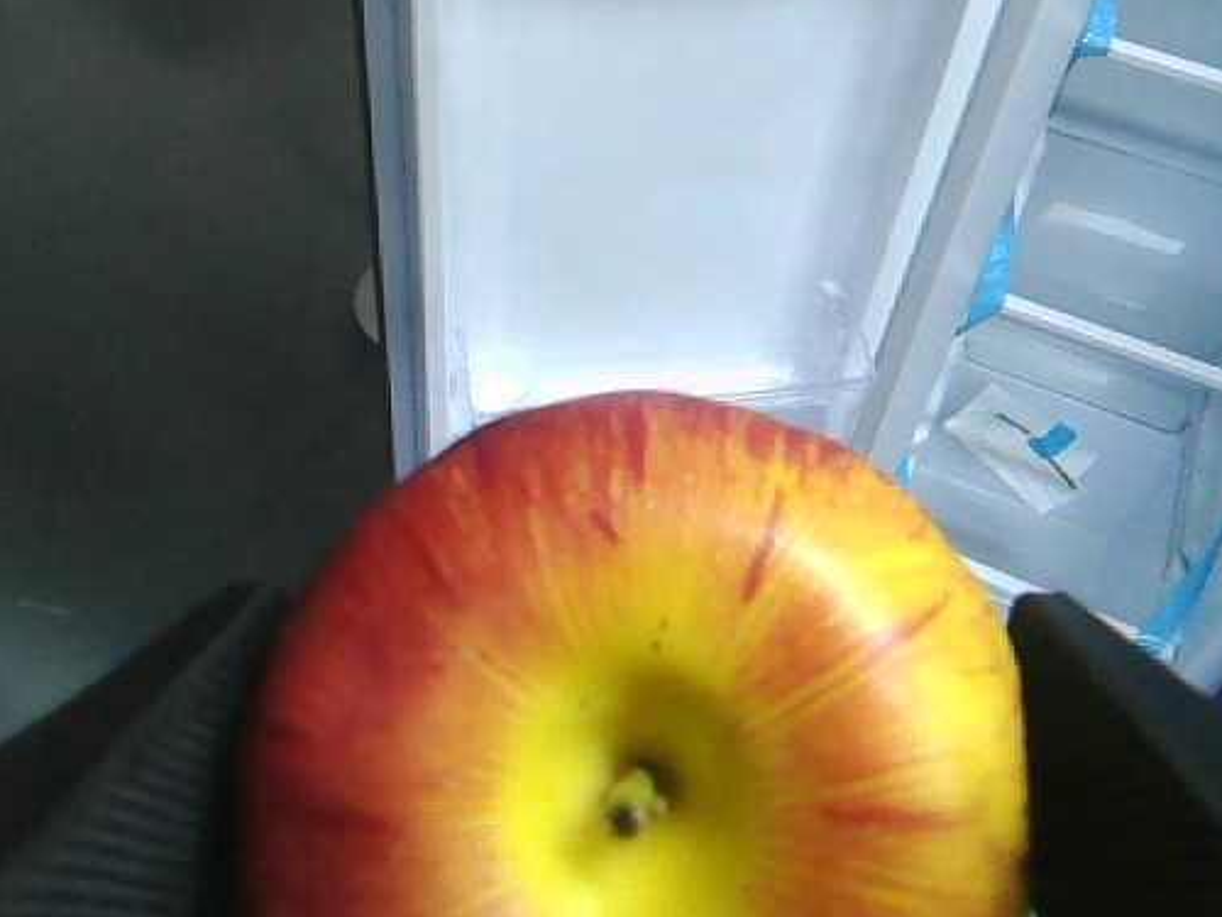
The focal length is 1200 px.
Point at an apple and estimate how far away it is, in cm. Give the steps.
Location: (639, 710)
Opposite edges: (257, 695), (1017, 695)
Span in pixels = 1017 − 257 = 760 px
True span ≈ 6.2 cm
Distance = focal length × true span / span in pixels = 1200 × 6.2 / 760 = 9.8 cm
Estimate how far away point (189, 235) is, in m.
1.95
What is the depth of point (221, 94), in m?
2.22
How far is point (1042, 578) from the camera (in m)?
1.22
